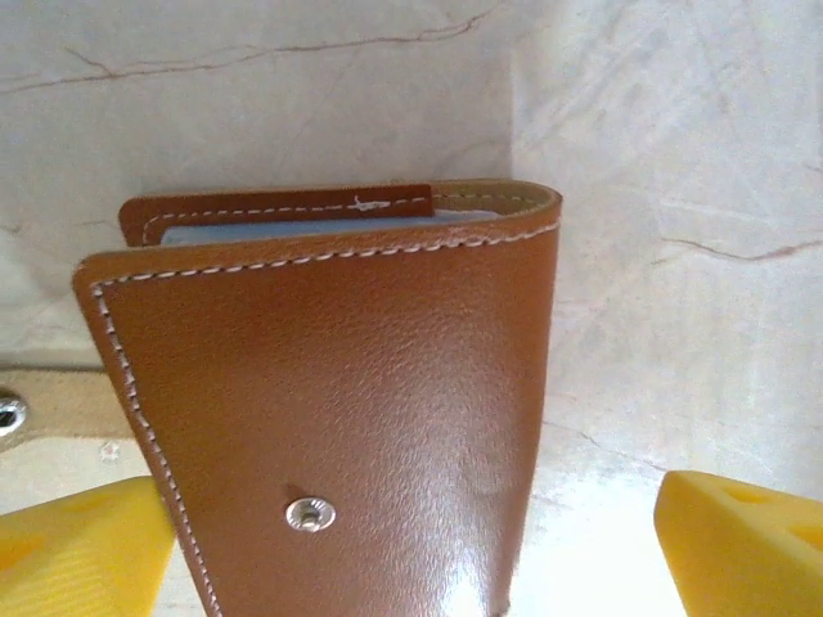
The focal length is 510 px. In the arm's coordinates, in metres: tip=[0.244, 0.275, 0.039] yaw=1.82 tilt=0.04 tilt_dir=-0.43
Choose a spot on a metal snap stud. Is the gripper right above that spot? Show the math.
Metal snap stud: at (309, 516)
Where the gripper would land: (413, 500)
Error right in the image ≈ -0.018 m
Error up in the image ≈ 0.001 m
Image right, in the arm's axes = (cos(yaw), sin(yaw)) = (cos(1.82), sin(1.82)) = (-0.247, 0.969)
Image up, in the arm's axes = (-sin(yaw), cos(yaw)) = (-0.969, -0.247)
Move = error right · image right + error up · image up = -0.018 · (-0.247, 0.969) + 0.001 · (-0.969, -0.247) = (0.003, -0.018) m
Target = tip + move = (0.244, 0.275) + (0.003, -0.018) = (0.247, 0.257) m
Distance to move = √(0.003² + (-0.018)²) = 0.018 m
Lined up (within 0.02 m)? 0.018 < 0.02, so yes
